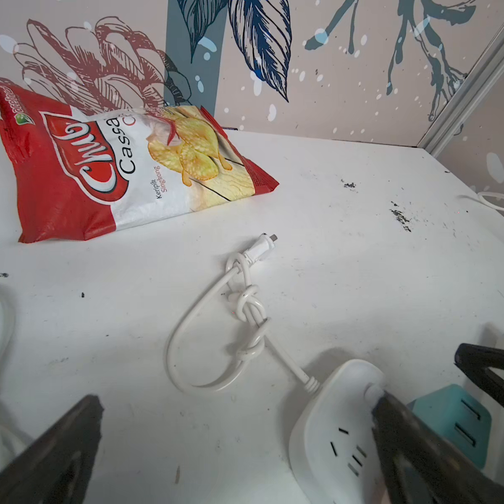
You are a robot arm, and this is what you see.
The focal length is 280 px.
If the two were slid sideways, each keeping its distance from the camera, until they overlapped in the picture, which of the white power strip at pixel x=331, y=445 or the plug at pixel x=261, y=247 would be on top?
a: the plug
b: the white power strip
b
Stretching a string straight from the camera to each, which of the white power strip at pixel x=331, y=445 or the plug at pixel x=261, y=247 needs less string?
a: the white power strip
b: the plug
a
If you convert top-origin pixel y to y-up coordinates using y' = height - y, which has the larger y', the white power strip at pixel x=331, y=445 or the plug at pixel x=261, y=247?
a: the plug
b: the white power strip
a
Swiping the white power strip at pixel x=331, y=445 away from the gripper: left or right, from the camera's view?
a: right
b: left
a
